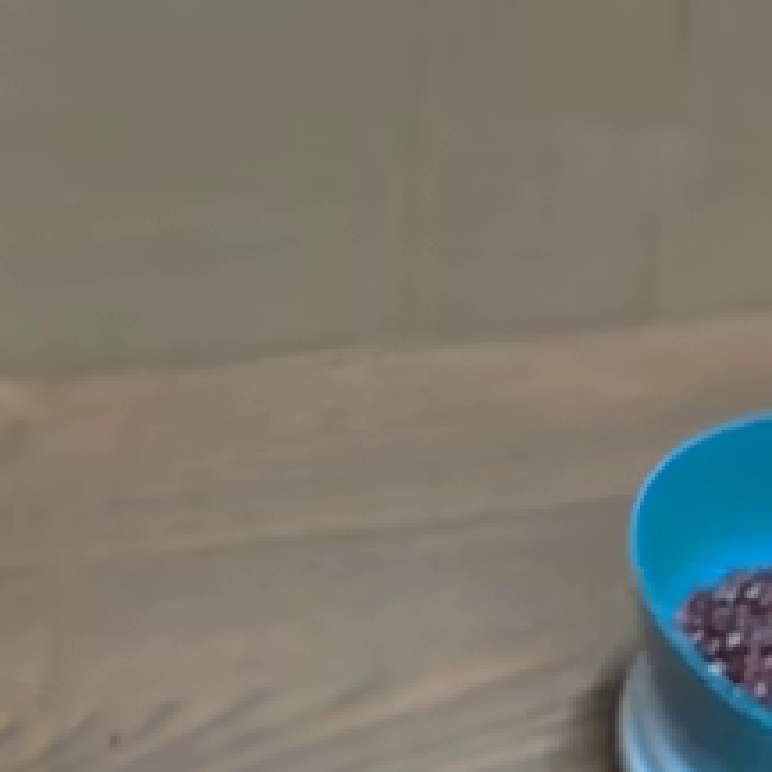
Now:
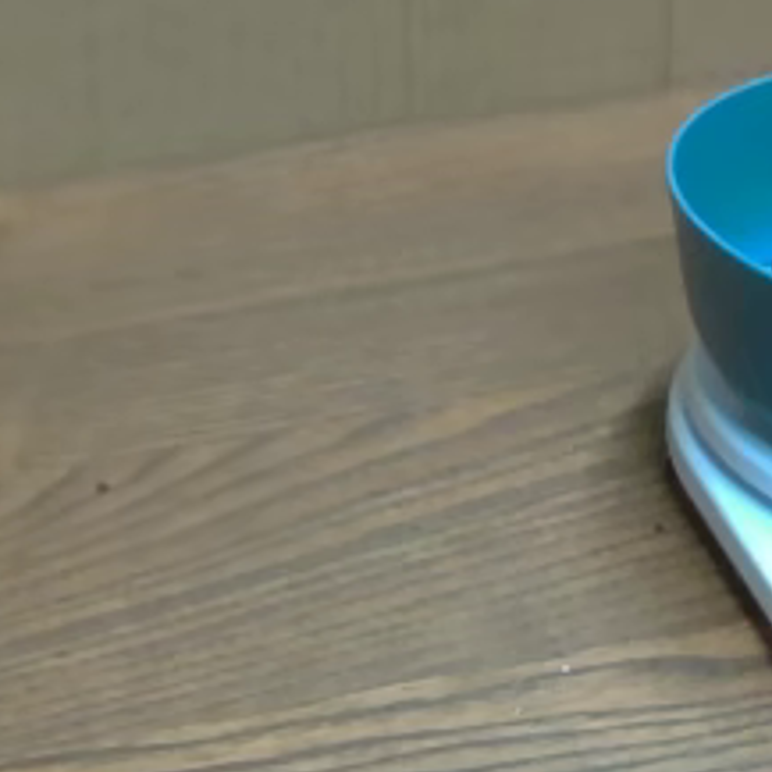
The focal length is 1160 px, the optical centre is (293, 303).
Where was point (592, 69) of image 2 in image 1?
[576, 298]
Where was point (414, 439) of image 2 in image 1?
[395, 708]
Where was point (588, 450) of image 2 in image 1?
[548, 734]
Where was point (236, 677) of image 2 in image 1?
out of view
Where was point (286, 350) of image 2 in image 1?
[283, 596]
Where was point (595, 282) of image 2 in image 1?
[566, 544]
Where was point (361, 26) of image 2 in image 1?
[367, 253]
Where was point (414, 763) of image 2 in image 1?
out of view
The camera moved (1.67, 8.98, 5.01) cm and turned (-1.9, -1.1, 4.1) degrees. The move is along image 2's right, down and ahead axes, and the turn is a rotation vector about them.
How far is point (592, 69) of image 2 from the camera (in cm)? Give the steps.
Match in image 1: (576, 298)
Lens distortion: small
Corrected for the turn = (576, 298) rotated by (1.9, 1.1, -4.1) degrees = (598, 238)
Disparity in y = 238 - 69 = 169 px
Pixels from centre = 238 - 303 = -65 px
Depth = (focal length * move down - pixels from centre * move ahead) / disparity = (1160 * 8.98 - (-65) * 5.01) / 169 = (10416.8 - (-325.65)) / 169 = 10742.45 / 169 = 63.6 cm
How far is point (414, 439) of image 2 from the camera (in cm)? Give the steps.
Match in image 1: (395, 708)
Lens distortion: small
Corrected for the turn = (395, 708) rotated by (1.9, 1.1, -4.1) degrees = (443, 657)
Disparity in y = 657 - 439 = 218 px
Pixels from centre = 657 - 303 = 354 px
Depth = (focal length * move down - pixels from centre * move ahead) / disparity = (1160 * 8.98 - 354 * 5.01) / 218 = (10416.8 - 1773.54) / 218 = 8643.26 / 218 = 39.6 cm
